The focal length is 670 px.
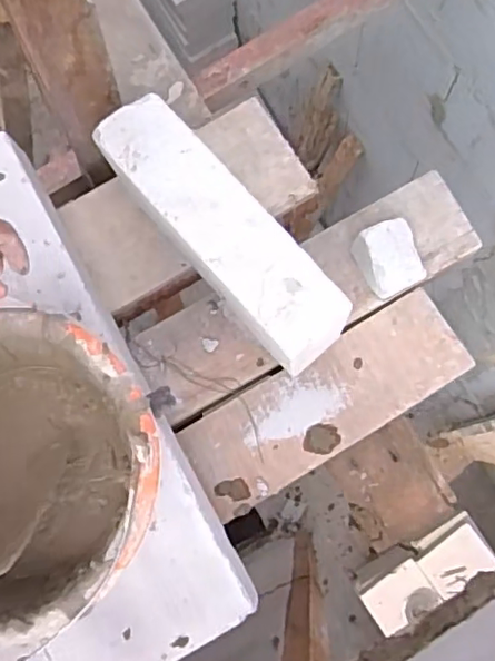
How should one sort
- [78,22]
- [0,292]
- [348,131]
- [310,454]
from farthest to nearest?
1. [348,131]
2. [310,454]
3. [78,22]
4. [0,292]

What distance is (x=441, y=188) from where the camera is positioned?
0.796m

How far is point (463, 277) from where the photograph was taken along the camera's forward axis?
1.726 metres

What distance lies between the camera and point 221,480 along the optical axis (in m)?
0.771

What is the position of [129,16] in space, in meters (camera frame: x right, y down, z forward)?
(-0.170, -0.453, 0.955)

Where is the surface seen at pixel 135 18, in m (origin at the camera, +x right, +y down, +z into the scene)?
(-0.161, -0.447, 0.949)

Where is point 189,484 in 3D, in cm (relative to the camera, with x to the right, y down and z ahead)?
(-6.0, 15.9, 69.8)

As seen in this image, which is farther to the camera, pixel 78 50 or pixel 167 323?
pixel 167 323

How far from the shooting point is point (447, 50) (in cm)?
120.7

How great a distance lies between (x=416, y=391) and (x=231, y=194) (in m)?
0.329

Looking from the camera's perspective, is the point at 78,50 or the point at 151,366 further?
the point at 151,366

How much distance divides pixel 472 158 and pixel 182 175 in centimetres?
91.9

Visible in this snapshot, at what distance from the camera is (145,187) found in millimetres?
617

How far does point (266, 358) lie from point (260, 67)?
0.481 m

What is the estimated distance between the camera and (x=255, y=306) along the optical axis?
0.592m

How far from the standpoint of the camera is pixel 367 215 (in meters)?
0.797

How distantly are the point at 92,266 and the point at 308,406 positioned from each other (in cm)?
31.5

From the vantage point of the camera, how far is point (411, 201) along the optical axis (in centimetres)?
80.1

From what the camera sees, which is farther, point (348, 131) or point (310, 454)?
point (348, 131)

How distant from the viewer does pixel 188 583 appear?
2.203 feet

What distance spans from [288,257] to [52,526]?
0.319 metres

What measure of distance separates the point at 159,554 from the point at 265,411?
19.9 cm

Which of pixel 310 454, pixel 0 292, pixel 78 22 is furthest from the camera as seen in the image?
pixel 310 454
